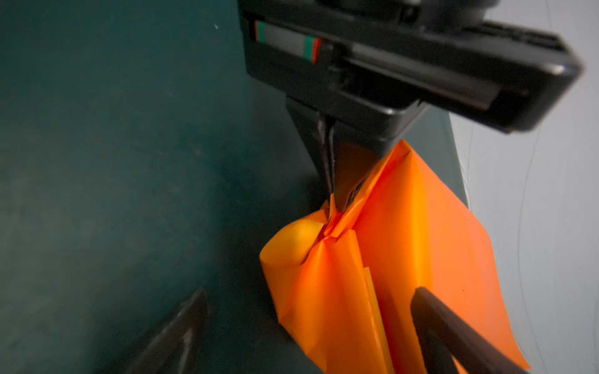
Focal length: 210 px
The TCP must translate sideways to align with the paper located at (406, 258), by five centimetres to the right.
